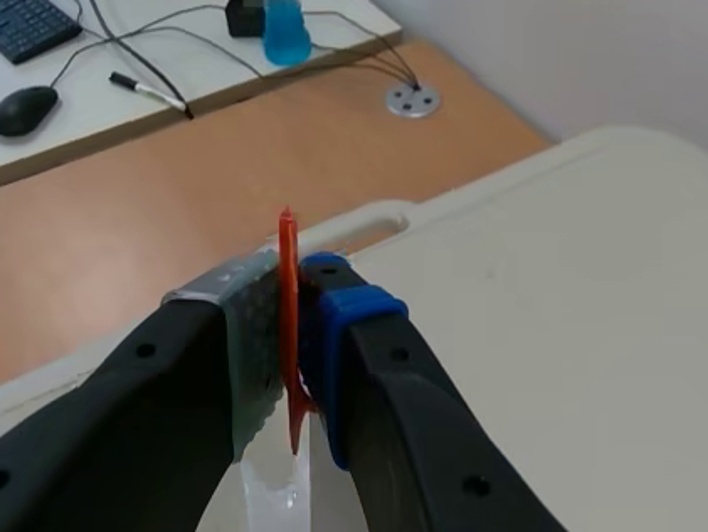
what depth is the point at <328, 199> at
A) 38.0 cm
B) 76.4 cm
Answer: B
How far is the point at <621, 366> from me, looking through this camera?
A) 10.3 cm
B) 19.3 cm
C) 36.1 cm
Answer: C
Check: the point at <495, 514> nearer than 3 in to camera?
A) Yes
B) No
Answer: A
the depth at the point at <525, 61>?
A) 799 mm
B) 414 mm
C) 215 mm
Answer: A
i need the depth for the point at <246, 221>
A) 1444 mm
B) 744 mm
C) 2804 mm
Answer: B
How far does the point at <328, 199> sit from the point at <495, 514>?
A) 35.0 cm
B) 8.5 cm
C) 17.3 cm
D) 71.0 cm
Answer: D
